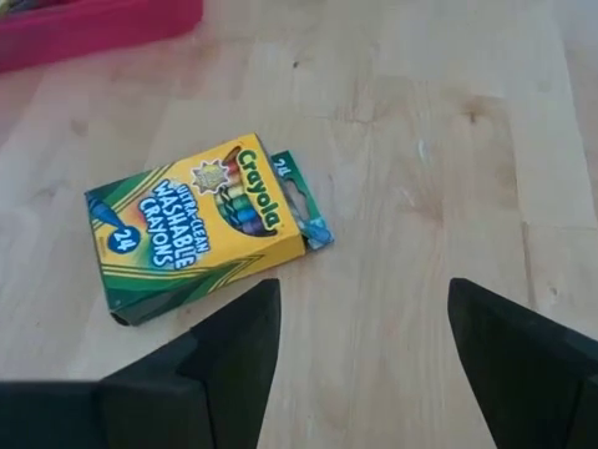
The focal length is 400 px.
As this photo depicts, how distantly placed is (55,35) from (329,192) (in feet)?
0.73

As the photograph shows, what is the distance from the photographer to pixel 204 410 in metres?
0.06

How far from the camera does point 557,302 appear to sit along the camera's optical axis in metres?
0.21

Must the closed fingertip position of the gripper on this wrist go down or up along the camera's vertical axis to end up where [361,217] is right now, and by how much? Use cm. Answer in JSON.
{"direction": "up", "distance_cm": 2.4}

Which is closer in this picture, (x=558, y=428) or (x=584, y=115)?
(x=558, y=428)

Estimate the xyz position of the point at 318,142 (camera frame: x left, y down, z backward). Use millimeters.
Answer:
(-13, -53, -264)

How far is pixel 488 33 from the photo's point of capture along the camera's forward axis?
302 mm

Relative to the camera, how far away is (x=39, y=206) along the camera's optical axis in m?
0.25

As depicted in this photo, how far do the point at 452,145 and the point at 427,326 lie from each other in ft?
0.40

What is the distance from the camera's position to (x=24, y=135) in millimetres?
279

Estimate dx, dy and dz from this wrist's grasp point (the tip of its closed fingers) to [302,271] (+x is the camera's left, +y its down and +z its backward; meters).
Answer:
(0.017, 0.006, -0.117)

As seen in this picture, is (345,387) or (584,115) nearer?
(345,387)

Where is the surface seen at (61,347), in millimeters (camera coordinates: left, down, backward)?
(121, 63, -214)

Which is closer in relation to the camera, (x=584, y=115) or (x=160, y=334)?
(x=160, y=334)

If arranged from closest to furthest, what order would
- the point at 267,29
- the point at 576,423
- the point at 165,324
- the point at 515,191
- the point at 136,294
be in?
the point at 576,423
the point at 136,294
the point at 165,324
the point at 515,191
the point at 267,29

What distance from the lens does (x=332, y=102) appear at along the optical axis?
0.28 meters

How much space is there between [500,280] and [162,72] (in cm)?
26.5

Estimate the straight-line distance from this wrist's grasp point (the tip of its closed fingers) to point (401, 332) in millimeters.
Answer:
110

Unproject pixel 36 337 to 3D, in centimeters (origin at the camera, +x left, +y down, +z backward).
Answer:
(13.5, 5.8, -21.8)

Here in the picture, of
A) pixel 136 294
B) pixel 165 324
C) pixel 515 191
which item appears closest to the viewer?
pixel 136 294

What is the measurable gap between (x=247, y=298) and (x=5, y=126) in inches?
10.84

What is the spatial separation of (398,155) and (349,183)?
39 mm

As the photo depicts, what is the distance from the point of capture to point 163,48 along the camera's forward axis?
311 millimetres

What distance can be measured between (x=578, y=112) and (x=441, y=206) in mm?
130

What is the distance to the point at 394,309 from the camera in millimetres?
212

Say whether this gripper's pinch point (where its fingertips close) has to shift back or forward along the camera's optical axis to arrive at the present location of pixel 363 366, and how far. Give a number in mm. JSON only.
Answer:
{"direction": "forward", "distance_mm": 92}

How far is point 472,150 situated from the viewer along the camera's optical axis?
10.03 inches
